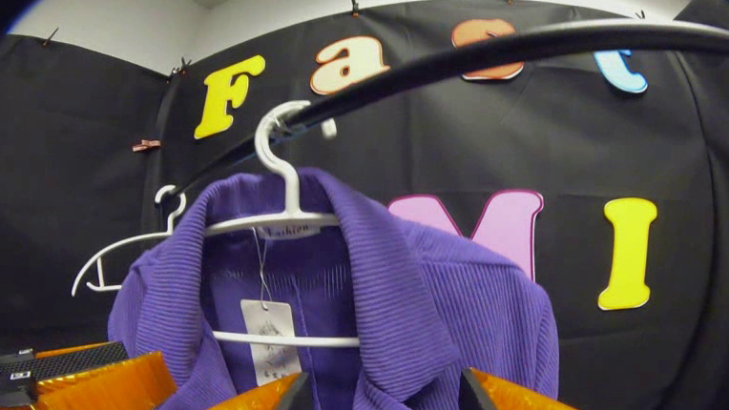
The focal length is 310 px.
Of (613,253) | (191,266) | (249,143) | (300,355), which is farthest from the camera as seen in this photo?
(613,253)

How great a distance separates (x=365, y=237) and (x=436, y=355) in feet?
0.290

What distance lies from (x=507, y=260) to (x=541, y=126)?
0.633 meters

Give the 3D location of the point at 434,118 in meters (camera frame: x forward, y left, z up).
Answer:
(0.711, -0.169, 0.246)

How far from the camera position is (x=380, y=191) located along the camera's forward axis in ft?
2.367

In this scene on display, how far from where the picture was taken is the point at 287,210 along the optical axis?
19.7 centimetres

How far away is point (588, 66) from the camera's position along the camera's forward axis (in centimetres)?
60.5

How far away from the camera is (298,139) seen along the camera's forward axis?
794mm

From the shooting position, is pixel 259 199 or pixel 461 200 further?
pixel 461 200

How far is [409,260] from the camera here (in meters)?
0.170

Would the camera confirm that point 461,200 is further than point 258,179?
Yes

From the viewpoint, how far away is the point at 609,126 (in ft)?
1.916

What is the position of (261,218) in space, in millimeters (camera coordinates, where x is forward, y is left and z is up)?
(192, 68, -9)

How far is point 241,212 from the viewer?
20.5cm

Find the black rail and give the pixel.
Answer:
[533, 43]

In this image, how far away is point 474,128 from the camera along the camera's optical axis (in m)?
0.681

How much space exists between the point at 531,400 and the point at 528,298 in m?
0.088

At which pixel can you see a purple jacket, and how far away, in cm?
(390, 343), 14.9 cm

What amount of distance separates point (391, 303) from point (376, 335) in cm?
2.2

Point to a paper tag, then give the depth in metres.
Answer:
(266, 325), 0.203 metres

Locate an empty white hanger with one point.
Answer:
(118, 253)
